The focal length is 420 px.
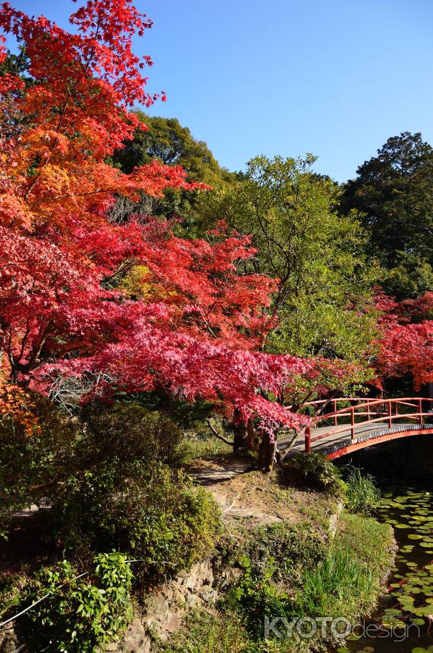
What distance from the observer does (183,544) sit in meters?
4.78

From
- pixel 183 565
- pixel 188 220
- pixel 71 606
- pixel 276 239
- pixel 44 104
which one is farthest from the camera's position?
pixel 188 220

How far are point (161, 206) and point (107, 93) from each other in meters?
15.2

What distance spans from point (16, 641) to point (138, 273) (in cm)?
1148

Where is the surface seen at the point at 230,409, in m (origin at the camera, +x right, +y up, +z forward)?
(0.25, -1.49, 7.66)

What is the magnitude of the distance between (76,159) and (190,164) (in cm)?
1694

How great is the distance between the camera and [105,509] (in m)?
4.67

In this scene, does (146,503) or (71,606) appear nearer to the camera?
(71,606)

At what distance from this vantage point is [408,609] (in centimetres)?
565

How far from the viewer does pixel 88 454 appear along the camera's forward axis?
5082 mm

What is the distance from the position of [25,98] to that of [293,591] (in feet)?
24.5

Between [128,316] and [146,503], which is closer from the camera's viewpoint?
[146,503]

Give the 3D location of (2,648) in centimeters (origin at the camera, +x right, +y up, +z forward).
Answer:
(-179, -270, 355)

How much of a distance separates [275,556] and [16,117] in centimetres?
683

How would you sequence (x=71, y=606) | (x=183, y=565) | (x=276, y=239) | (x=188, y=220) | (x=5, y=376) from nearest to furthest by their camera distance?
(x=71, y=606) → (x=183, y=565) → (x=5, y=376) → (x=276, y=239) → (x=188, y=220)

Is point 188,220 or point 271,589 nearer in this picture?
point 271,589

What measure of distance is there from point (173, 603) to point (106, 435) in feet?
6.80

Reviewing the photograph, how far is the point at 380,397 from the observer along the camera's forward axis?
17703 mm

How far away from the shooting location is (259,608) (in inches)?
201

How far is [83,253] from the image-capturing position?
652 centimetres

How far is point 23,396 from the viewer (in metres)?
4.91

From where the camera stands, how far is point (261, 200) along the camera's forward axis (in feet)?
28.4

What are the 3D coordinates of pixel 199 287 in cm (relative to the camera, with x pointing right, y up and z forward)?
(-30, 69, 752)
